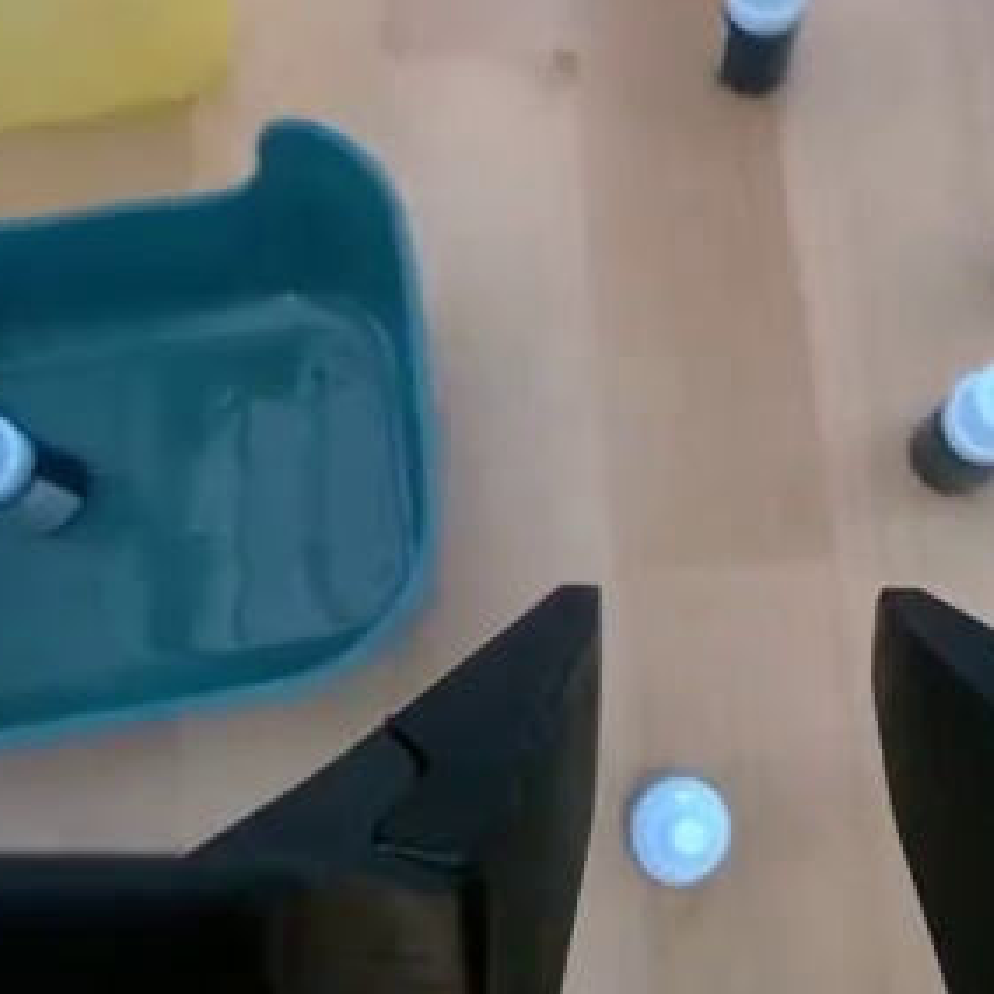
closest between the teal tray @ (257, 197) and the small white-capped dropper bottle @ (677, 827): The small white-capped dropper bottle
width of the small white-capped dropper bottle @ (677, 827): 0.7 inches
